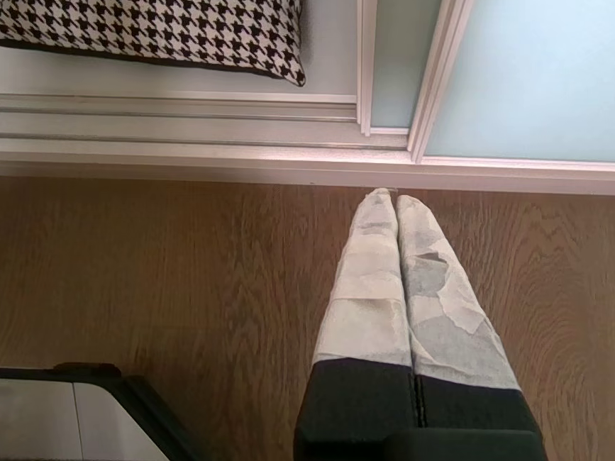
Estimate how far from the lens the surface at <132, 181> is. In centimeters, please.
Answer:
Approx. 72.9 cm
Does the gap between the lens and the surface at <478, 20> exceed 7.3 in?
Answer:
Yes
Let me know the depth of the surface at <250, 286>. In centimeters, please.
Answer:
Approx. 66.9 cm
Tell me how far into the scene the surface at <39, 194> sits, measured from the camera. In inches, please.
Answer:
Approx. 29.0 in
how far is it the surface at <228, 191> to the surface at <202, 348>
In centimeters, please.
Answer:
Approx. 23.3 cm
